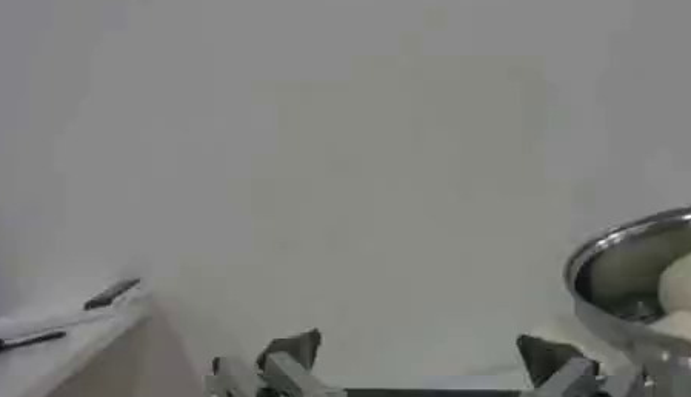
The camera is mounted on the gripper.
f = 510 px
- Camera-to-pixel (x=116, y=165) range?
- The depth is 68.0 cm.
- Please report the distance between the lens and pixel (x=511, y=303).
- That's 65.1 cm.
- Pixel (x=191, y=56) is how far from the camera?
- 64.9 cm, roughly.
